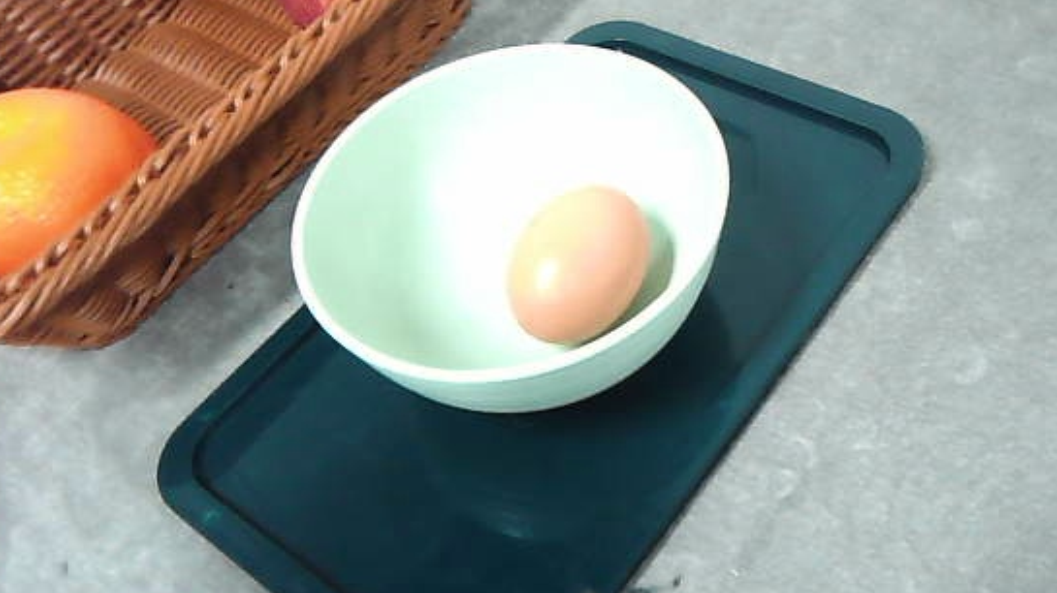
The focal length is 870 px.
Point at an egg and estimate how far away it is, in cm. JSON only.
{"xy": [578, 264], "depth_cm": 27.0}
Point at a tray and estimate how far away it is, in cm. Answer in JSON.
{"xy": [443, 551], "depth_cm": 27.5}
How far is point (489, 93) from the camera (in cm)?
30.2
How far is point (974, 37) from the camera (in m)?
0.35
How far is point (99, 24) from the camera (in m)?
0.42
